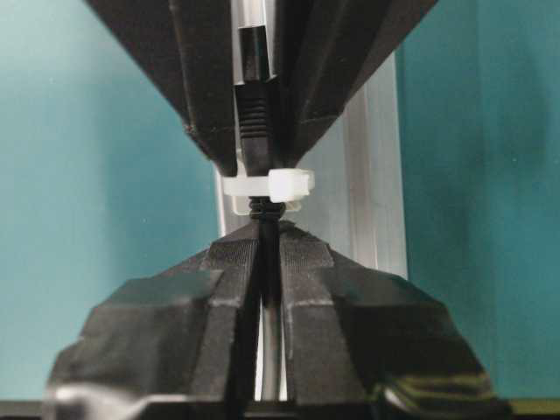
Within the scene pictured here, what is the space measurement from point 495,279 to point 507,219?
24 mm

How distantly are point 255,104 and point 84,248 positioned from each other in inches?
3.70

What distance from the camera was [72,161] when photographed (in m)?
0.194

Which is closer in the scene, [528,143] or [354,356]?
[354,356]

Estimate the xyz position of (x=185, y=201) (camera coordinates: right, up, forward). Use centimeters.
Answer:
(-3.3, 0.8, 20.0)

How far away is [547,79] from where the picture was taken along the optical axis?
21.8 cm

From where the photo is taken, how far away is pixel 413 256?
21.5cm

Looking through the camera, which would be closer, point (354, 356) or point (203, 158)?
point (354, 356)

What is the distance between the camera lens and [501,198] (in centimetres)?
21.8

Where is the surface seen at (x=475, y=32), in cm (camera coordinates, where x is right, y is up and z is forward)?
(7.4, 7.2, 21.2)

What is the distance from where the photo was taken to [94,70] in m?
0.192

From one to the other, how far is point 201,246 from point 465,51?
122 millimetres

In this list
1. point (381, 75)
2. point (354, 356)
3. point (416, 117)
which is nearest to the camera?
point (354, 356)

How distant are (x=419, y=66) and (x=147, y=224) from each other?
11.4cm

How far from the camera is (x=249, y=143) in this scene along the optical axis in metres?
0.139

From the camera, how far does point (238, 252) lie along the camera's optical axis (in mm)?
115

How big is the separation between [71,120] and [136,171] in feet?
0.090

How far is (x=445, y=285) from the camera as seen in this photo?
218 mm

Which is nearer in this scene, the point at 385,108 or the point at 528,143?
the point at 385,108

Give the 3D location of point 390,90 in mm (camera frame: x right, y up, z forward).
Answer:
(37, 44, 188)

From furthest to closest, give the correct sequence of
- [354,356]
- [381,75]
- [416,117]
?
[416,117] > [381,75] > [354,356]

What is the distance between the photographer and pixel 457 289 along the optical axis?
21.8cm
